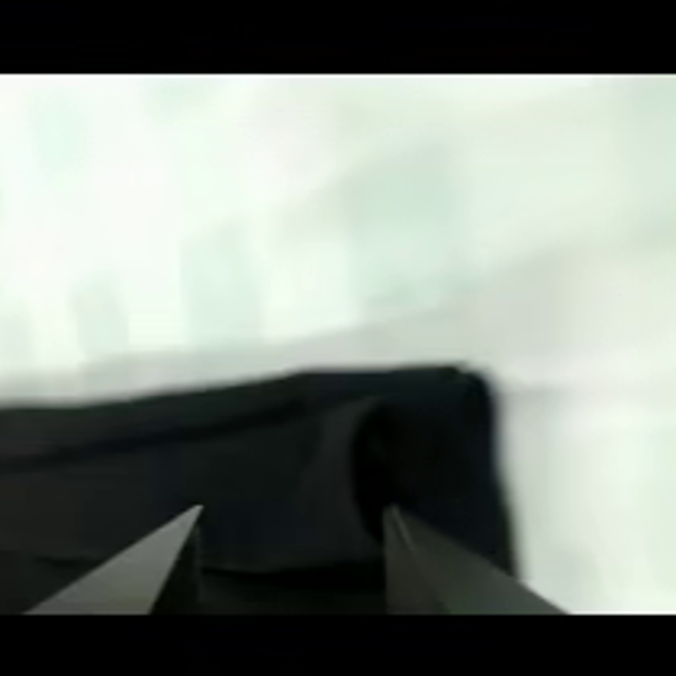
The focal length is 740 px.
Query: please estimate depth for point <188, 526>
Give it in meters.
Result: 0.173 m.
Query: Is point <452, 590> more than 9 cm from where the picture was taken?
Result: Yep.
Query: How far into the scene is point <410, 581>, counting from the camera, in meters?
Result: 0.168 m.
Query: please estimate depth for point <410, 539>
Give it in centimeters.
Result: 16.9 cm.
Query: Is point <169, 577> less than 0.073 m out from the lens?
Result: Nope.
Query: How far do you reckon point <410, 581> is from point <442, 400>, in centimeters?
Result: 5.8 cm.
